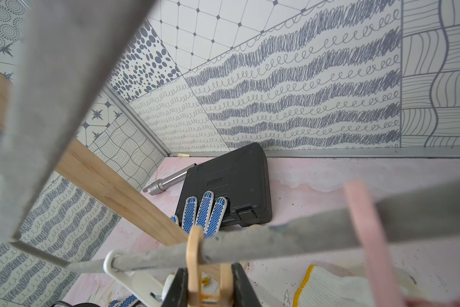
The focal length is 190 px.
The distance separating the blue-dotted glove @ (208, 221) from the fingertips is thirty-three centimetres.
